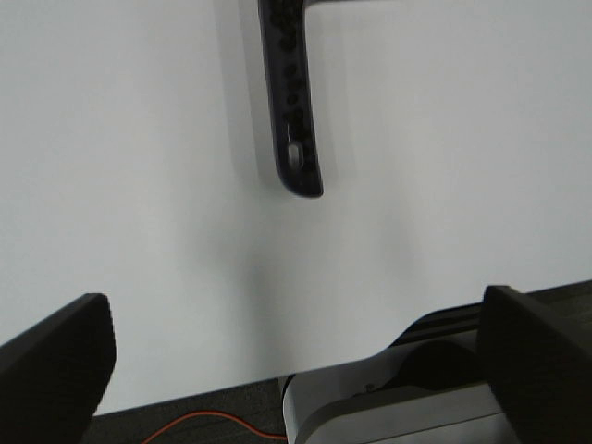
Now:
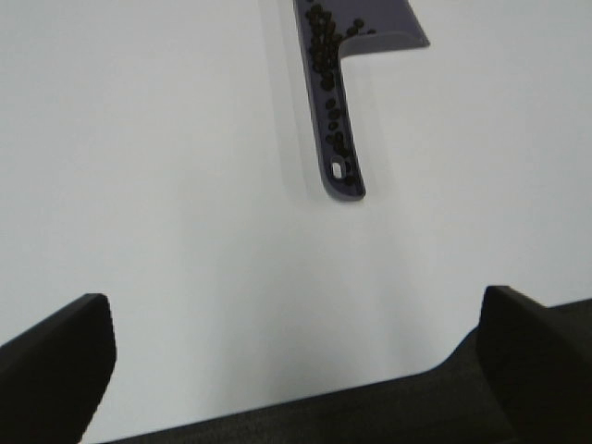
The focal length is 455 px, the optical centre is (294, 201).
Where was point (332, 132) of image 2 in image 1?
[291, 108]
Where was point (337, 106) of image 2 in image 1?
[298, 74]
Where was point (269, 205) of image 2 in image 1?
[219, 194]
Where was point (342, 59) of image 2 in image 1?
[307, 9]
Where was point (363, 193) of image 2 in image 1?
[320, 188]
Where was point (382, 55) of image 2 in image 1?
[355, 0]
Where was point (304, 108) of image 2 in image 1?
[260, 73]
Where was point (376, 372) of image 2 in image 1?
[320, 360]
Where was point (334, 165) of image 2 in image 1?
[290, 149]
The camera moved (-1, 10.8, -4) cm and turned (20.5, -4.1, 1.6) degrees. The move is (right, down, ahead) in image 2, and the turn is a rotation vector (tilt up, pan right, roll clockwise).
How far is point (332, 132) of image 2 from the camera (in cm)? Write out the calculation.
Match in image 1: (291, 108)
Lens distortion: small
Corrected for the turn = (291, 108) rotated by (-20.5, 4.1, -1.6) degrees = (324, 272)
Shift in y = 272 - 132 = 140 px
Pixels from centre = 272 - 201 = 71 px
Depth = (focal length × move down - pixels from centre × move ahead) / shift = (455 × 10.8 - 71 × (-4)) / 140 = (4914 - (-284)) / 140 = 5198 / 140 = 37.1 cm
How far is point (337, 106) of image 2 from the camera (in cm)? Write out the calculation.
Match in image 1: (298, 74)
Lens distortion: small
Corrected for the turn = (298, 74) rotated by (-20.5, 4.1, -1.6) degrees = (329, 239)
Shift in y = 239 - 106 = 133 px
Pixels from centre = 239 - 201 = 38 px
Depth = (focal length × move down - pixels from centre × move ahead) / shift = (455 × 10.8 - 38 × (-4)) / 133 = (4914 - (-152)) / 133 = 5066 / 133 = 38.1 cm
